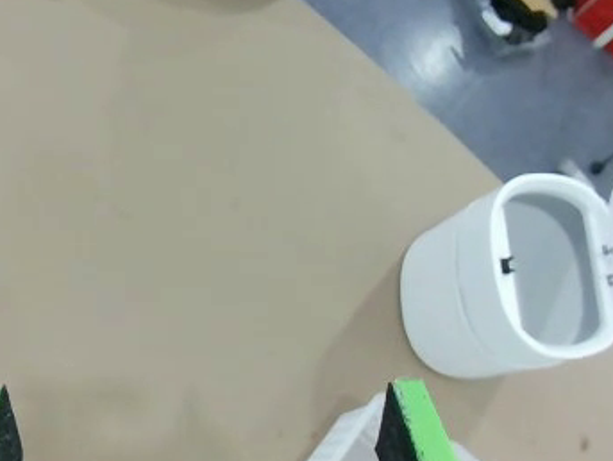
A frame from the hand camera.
3D dist the spot at pixel column 476, row 177 to the spot at pixel column 18, row 324: 423 mm
line length the spot at pixel column 581, row 4 to the spot at pixel column 556, row 245: 1825 mm
distant one of the spot at pixel column 476, row 177, the spot at pixel column 18, row 324: The spot at pixel column 476, row 177
est. distance the spot at pixel column 297, row 208 to the spot at pixel column 415, row 118: 156 mm
range to the spot at pixel column 556, row 245: 517 mm
the spot at pixel column 608, row 402 depth value: 586 mm
range to the spot at pixel column 415, row 118: 602 mm
the spot at pixel column 297, row 208 or the spot at pixel column 581, row 4 nearer camera: The spot at pixel column 297, row 208
